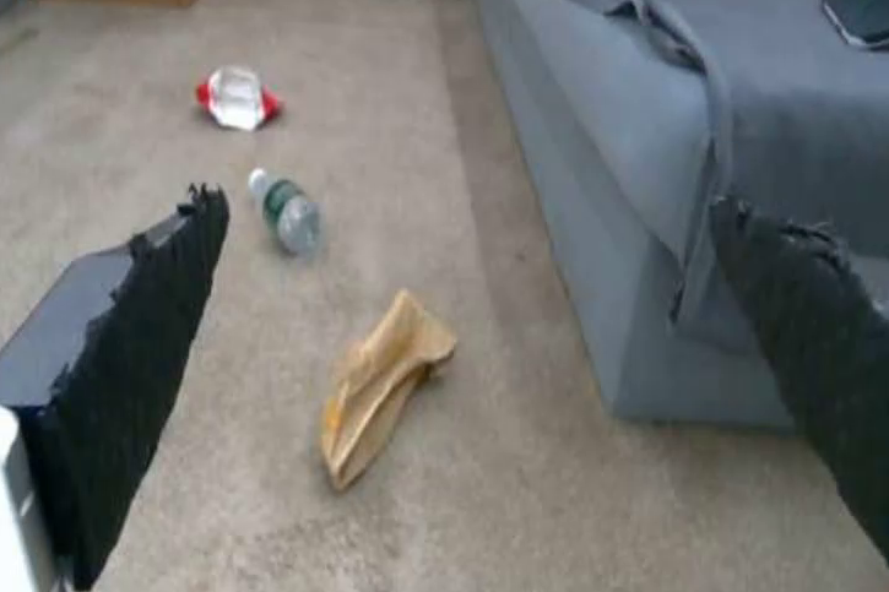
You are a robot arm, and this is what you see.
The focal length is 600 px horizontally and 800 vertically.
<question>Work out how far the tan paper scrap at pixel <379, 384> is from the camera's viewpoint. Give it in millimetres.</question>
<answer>It's about 610mm away.</answer>
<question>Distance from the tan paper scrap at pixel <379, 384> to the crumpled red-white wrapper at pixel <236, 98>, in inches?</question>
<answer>Estimated: 25.6in.</answer>
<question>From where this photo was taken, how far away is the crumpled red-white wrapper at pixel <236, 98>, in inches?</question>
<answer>43.5in.</answer>
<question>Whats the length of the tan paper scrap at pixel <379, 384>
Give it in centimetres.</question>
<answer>Looks like 17.9cm.</answer>
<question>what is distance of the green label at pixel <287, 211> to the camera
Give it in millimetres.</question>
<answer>Its depth is about 802mm.</answer>
